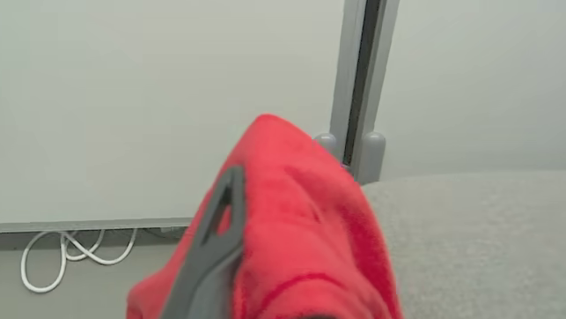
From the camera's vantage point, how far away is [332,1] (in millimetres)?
603

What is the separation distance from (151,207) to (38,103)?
24.9 centimetres

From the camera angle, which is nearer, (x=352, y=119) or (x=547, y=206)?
(x=547, y=206)

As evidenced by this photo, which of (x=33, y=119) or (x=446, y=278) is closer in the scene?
(x=446, y=278)

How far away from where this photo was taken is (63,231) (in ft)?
2.657

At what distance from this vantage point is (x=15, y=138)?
64.4 centimetres

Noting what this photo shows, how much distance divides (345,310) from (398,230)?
0.974 feet

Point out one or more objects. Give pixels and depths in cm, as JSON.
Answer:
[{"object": "metal post", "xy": [352, 21], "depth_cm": 62.1}, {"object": "cloth", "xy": [308, 232], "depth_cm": 8.3}]

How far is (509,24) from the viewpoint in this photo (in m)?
0.655

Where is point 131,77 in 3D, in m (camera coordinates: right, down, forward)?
(-0.222, -0.120, 0.618)

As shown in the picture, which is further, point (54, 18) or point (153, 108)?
point (153, 108)

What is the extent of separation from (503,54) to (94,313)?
75.8 cm

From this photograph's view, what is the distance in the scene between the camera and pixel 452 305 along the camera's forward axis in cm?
28.0

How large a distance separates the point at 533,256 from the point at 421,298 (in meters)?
0.088

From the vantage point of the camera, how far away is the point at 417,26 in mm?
639

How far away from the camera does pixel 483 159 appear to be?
0.783m

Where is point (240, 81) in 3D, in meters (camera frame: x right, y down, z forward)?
(-0.064, -0.117, 0.645)

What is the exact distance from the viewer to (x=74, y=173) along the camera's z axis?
0.689 meters
